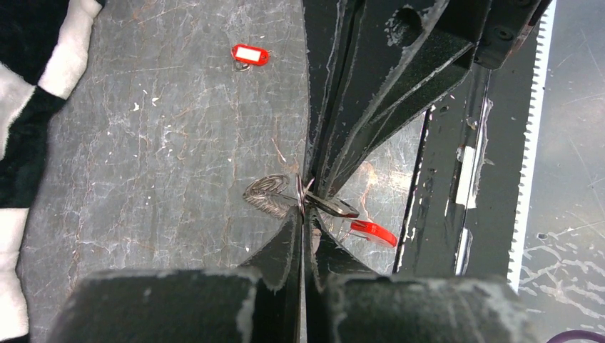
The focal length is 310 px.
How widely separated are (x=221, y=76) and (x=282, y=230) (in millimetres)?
330

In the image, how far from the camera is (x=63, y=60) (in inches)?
14.46

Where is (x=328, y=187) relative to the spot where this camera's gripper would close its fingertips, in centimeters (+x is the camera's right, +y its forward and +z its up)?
(1.0, -2.5, 1.3)

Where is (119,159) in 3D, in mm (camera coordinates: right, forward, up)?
(-227, 370, 15)

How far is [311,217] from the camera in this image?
0.12 m

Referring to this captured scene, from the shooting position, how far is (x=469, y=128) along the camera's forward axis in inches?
14.34

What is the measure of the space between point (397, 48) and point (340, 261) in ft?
0.19

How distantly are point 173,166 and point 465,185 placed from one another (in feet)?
1.12

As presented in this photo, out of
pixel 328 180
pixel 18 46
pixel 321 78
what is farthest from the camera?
pixel 18 46

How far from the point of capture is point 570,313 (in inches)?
12.45

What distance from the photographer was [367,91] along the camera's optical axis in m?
0.09

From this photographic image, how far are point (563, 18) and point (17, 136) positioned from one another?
670mm

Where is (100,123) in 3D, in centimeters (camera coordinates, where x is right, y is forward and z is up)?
(-25.7, 38.1, 6.1)

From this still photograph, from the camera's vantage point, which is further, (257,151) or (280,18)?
(280,18)

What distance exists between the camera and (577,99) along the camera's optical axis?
1.202 feet

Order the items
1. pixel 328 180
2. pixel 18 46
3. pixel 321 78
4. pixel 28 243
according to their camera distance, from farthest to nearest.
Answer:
1. pixel 28 243
2. pixel 18 46
3. pixel 328 180
4. pixel 321 78

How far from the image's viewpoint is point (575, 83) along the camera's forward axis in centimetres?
37.1

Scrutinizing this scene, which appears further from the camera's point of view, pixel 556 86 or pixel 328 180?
pixel 556 86

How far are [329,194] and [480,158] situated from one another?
0.29 m

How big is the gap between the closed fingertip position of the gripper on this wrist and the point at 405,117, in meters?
0.06

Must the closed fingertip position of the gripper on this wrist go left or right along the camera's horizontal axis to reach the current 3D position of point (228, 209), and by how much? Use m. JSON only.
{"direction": "left", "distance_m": 0.088}

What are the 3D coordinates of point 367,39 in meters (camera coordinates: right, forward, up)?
(0.016, 0.080, 0.035)

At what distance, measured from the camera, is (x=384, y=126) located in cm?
12.8

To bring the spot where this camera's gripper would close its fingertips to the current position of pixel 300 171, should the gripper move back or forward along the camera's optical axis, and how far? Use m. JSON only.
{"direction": "forward", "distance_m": 0.211}

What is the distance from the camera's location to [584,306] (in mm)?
317

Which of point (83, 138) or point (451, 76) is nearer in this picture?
point (451, 76)

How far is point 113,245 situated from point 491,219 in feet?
1.40
